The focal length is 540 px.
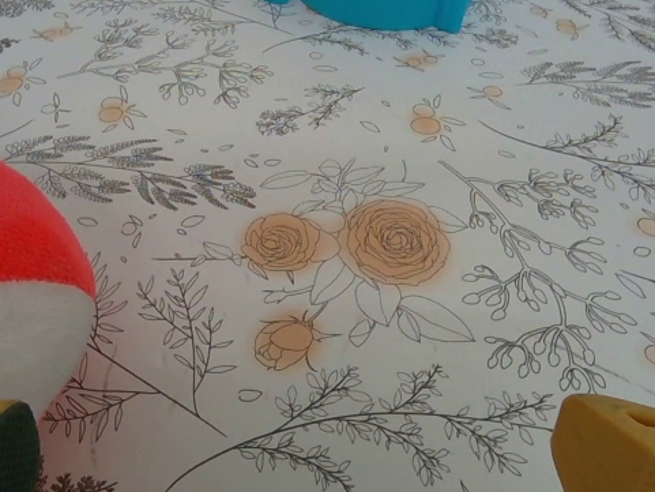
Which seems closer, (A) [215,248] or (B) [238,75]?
(A) [215,248]

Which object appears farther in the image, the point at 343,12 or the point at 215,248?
the point at 343,12

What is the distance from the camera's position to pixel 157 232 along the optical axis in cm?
19.5

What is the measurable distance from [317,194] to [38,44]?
0.175 m

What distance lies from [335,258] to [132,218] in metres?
0.078

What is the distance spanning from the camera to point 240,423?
0.157 meters

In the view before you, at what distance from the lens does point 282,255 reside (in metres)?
0.193

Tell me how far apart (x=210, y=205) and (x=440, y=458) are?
11.8 centimetres

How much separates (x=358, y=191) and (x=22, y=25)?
0.209 m

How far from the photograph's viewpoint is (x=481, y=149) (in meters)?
0.231

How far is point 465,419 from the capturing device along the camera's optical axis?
16.3 centimetres

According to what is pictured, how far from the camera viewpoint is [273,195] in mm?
209

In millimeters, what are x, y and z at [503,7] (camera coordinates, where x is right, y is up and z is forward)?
(97, 132, 300)

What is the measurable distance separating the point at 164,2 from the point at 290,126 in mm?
125

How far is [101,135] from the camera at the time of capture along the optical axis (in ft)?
0.733

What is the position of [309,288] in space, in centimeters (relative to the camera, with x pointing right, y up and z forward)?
(-0.6, -1.4, 18.6)

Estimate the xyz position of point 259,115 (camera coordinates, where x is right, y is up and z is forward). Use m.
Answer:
(-0.031, 0.059, 0.236)

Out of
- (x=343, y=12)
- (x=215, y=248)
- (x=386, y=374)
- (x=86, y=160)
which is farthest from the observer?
(x=343, y=12)

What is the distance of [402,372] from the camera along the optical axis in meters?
0.170

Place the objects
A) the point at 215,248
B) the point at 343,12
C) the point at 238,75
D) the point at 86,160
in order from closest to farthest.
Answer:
the point at 215,248 → the point at 86,160 → the point at 238,75 → the point at 343,12

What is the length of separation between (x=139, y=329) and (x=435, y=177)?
0.418 feet

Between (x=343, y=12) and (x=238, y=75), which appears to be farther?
(x=343, y=12)

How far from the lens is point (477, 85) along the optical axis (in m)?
0.257
